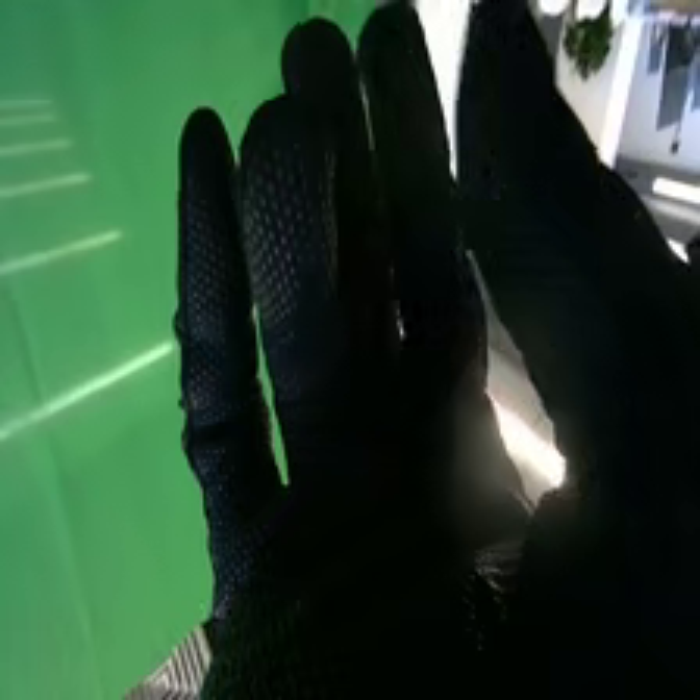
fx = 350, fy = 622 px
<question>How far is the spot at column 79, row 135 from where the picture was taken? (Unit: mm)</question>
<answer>610 mm</answer>
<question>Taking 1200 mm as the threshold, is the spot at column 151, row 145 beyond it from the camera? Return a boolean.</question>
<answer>false</answer>
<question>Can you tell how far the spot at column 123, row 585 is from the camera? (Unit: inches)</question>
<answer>29.8 in</answer>
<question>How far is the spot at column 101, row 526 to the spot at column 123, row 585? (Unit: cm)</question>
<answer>9.1 cm</answer>
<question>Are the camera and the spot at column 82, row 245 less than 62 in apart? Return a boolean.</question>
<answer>true</answer>
